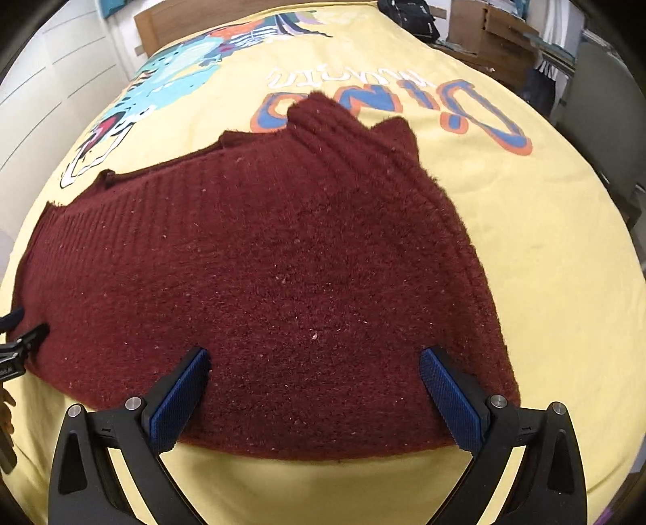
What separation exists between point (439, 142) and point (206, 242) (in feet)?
0.702

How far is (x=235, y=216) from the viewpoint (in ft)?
0.425

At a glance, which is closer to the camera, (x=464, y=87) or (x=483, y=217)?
(x=483, y=217)

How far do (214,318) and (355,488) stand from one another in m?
0.109

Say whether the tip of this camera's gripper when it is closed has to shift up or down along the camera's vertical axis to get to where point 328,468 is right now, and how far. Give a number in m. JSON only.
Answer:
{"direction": "down", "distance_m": 0.055}

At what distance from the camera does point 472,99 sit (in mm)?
256

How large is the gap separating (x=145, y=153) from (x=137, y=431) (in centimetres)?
33.5

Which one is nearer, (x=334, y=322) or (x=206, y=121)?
(x=334, y=322)

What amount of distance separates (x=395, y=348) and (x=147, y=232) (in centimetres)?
16.3

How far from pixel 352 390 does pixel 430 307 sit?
2.07 inches

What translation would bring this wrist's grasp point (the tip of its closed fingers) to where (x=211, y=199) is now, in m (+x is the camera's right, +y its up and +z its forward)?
(-0.066, 0.083, 0.008)

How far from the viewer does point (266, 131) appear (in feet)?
0.708

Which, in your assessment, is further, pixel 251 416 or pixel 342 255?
pixel 342 255

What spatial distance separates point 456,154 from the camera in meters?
0.182

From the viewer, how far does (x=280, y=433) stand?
9.1cm

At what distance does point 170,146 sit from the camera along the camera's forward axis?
0.773 feet

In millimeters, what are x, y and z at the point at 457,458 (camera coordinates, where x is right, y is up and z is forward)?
(71, -93, 88)

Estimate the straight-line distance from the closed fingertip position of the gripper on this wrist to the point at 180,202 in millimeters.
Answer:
126

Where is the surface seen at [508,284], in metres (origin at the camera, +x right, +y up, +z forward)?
(0.126, -0.005, 0.130)

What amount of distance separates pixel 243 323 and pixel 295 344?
0.085ft

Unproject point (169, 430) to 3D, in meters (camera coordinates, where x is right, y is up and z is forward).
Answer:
(-0.051, -0.052, 0.062)

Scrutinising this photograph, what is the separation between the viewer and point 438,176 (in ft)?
0.566

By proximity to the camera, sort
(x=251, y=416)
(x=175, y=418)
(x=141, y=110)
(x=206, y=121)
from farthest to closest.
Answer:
(x=141, y=110) > (x=206, y=121) > (x=251, y=416) > (x=175, y=418)

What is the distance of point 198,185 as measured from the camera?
0.144 m

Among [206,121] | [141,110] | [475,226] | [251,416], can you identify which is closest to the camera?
[251,416]

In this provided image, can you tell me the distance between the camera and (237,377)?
10.0 cm

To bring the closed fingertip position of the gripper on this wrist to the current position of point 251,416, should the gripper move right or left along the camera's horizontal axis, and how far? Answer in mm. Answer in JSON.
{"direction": "left", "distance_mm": 30}
